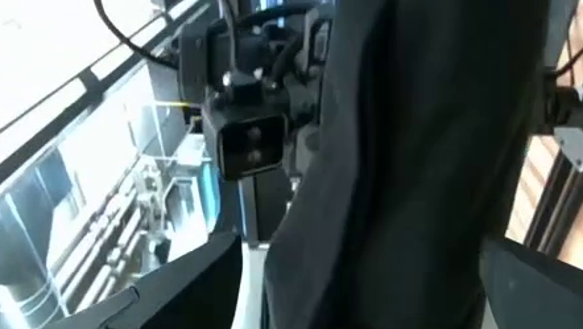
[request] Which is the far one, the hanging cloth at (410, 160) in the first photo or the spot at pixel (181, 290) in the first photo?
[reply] hanging cloth at (410, 160) in the first photo
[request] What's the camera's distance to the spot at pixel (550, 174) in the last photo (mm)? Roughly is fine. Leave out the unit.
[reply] 684
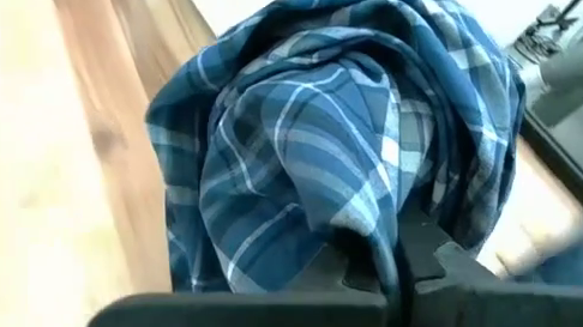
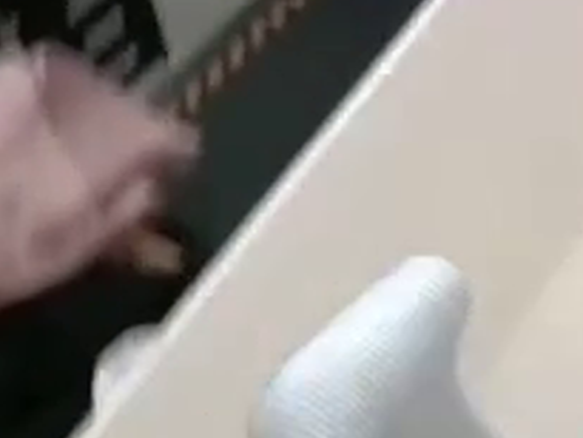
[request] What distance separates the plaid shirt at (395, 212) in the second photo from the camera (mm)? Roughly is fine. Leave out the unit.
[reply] 83
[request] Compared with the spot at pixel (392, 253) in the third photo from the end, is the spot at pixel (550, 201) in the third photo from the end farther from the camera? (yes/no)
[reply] yes
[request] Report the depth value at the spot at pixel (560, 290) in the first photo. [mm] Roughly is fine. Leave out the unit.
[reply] 70
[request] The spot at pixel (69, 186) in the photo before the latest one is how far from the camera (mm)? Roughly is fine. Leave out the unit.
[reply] 256
